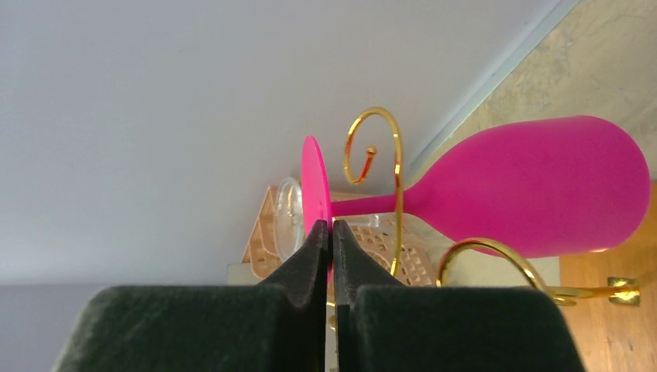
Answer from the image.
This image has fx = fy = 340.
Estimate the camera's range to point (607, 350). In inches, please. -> 13.5 in
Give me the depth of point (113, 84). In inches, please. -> 15.6 in
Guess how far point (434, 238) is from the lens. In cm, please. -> 60.5 cm
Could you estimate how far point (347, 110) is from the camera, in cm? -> 52.0 cm
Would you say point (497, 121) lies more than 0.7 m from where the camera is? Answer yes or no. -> no
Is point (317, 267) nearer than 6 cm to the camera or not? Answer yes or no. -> no
